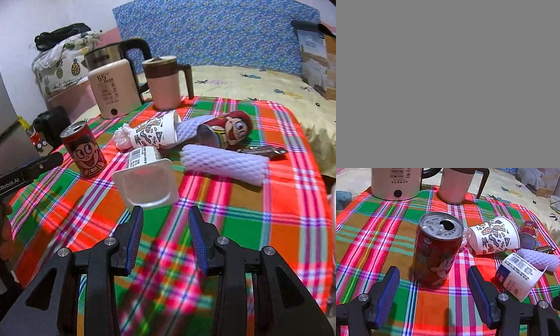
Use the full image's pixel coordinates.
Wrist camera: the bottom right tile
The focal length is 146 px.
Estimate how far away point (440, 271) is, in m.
0.162
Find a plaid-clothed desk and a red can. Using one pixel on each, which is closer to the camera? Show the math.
Plaid-clothed desk: pixel (360, 244), depth ≈ 21.3 cm
Red can: pixel (437, 248), depth ≈ 14.0 cm
Comparison: 14.0 < 21.3
Closer: red can
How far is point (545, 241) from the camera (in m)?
0.328
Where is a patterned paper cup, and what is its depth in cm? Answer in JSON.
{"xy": [494, 235], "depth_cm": 22.7}
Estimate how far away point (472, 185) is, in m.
0.823
